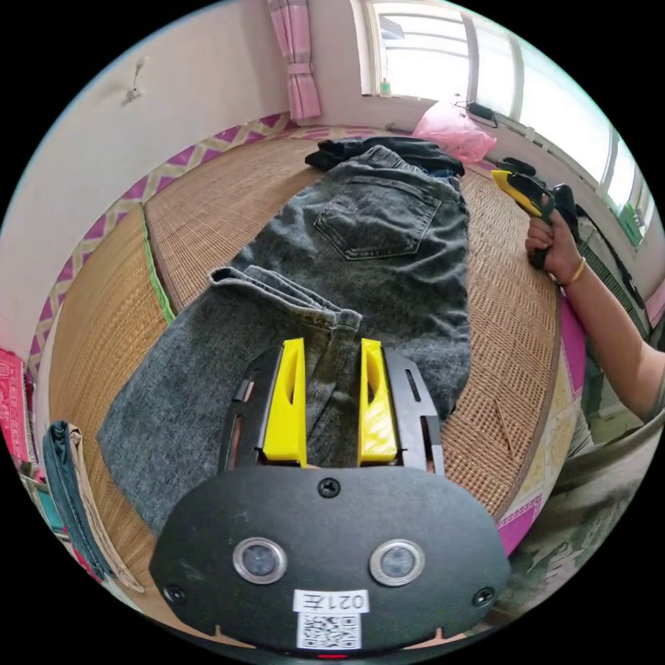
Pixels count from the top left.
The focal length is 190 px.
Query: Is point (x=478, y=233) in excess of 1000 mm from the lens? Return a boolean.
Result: False
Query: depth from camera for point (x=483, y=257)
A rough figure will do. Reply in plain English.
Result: The range from the camera to point (x=483, y=257) is 42 cm.
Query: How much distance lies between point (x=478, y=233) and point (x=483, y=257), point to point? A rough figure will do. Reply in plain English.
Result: In the real scene, point (x=478, y=233) and point (x=483, y=257) are separated by 13 cm, point to point.
